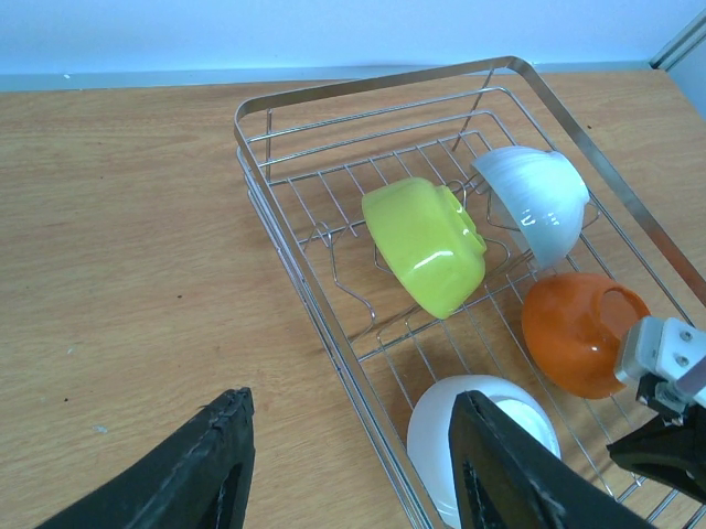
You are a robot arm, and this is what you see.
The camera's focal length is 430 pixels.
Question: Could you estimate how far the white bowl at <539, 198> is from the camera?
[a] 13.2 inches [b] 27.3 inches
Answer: [a] 13.2 inches

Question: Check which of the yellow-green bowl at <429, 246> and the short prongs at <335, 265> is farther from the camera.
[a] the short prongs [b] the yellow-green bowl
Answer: [a] the short prongs

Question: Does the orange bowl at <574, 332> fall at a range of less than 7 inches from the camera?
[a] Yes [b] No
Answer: [b] No

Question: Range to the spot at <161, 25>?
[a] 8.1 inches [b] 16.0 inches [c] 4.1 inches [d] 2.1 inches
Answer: [b] 16.0 inches

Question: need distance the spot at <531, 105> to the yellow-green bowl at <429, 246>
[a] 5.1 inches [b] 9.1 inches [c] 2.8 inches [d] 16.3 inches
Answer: [d] 16.3 inches

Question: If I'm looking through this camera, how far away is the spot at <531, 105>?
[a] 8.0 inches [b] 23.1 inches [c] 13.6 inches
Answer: [b] 23.1 inches

